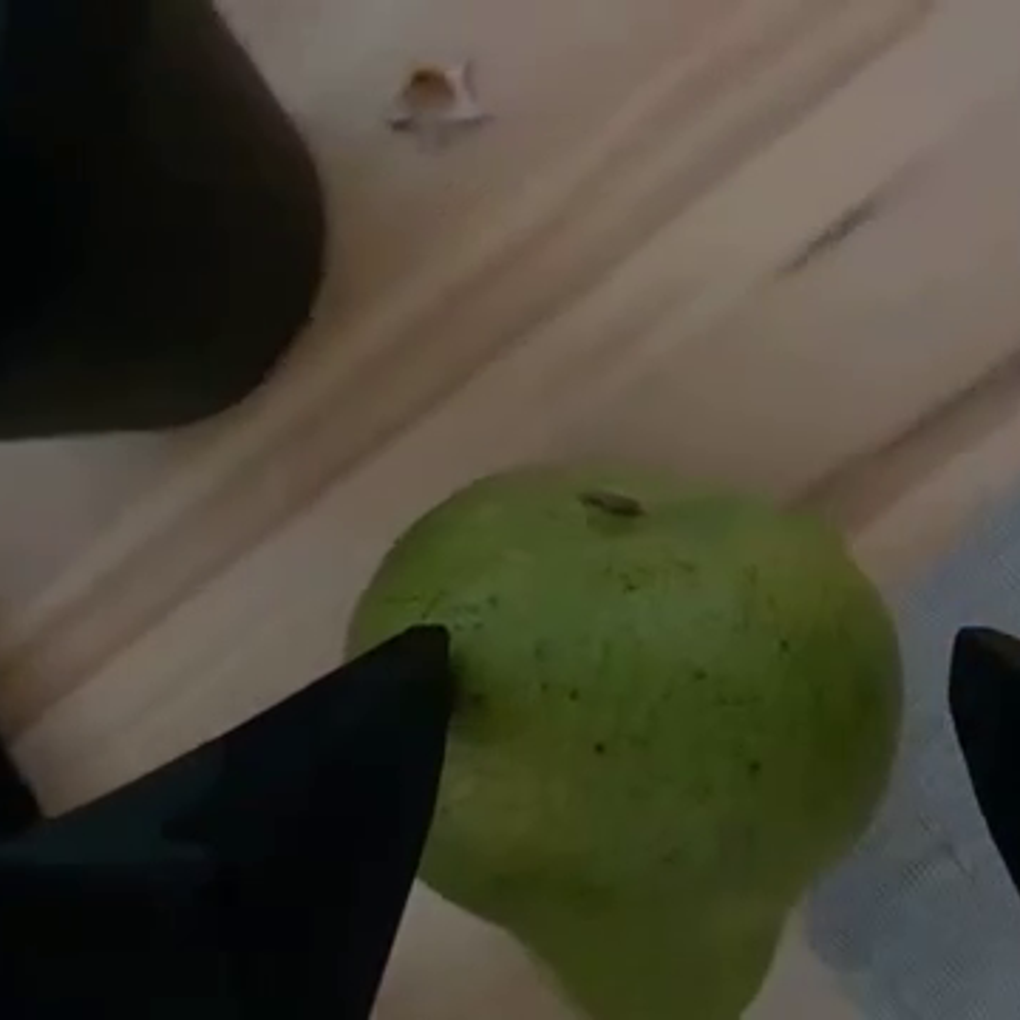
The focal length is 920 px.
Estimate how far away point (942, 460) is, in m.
0.173
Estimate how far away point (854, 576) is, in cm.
12.7
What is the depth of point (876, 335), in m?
0.176
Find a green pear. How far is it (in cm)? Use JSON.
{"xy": [641, 695], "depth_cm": 10.9}
